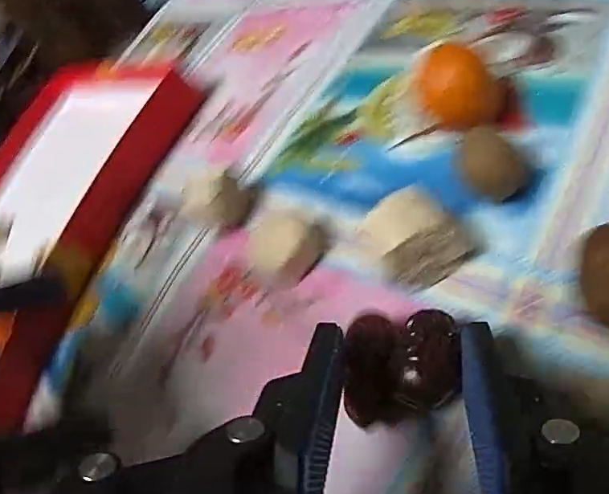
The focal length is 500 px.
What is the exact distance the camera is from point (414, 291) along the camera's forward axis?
14.6cm

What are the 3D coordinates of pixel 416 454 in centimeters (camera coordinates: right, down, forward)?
(2.8, 5.5, 12.0)

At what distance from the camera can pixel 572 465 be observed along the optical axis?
64 millimetres

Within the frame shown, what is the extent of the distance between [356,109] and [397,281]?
9.8 centimetres

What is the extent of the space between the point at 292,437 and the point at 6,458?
0.092 metres

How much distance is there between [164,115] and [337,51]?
108 mm

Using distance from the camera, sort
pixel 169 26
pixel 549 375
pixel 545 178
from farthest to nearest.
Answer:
pixel 169 26 > pixel 545 178 > pixel 549 375

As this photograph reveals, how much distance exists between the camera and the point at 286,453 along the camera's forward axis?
8.0cm

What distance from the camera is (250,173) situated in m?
0.226

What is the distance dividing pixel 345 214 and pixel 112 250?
150 mm

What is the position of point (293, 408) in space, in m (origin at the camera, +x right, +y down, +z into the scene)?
(-0.003, 0.031, 0.091)

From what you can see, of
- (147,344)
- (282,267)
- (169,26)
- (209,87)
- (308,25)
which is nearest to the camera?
(282,267)

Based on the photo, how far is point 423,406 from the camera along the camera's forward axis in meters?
0.116

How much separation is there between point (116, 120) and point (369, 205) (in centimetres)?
25.0

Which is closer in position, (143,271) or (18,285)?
(18,285)

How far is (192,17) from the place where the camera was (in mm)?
404

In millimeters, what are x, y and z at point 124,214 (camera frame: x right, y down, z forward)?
(-105, -17, 273)

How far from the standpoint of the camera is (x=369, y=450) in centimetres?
12.8

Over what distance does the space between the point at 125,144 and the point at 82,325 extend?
0.330ft

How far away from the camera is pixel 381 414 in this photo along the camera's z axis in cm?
13.1

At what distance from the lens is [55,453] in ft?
0.393

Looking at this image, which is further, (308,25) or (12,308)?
(308,25)

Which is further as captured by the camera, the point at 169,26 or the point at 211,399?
the point at 169,26
